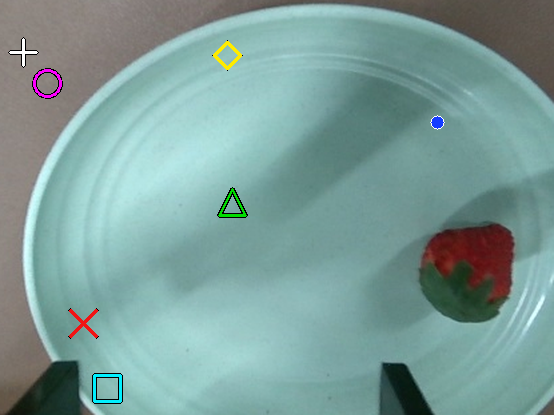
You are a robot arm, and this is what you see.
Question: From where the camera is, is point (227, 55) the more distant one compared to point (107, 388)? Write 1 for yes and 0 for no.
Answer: 0

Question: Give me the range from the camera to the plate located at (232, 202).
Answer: 18.8 cm.

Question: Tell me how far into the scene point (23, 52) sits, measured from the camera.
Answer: 17.1 cm.

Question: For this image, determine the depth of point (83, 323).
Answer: 20.0 cm.

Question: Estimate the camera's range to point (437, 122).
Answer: 17.1 cm.

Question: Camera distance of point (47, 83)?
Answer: 17.5 cm.

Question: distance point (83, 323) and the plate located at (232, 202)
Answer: 7.6 cm.

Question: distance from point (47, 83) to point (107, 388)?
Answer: 12.0 cm.

